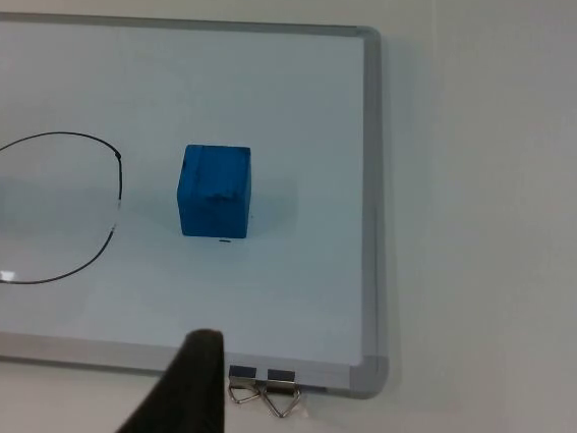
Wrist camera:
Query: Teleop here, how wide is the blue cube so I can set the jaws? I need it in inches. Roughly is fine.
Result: The physical width of the blue cube comes out to 2 inches.
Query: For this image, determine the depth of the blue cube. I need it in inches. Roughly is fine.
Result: The depth of the blue cube is 17 inches.
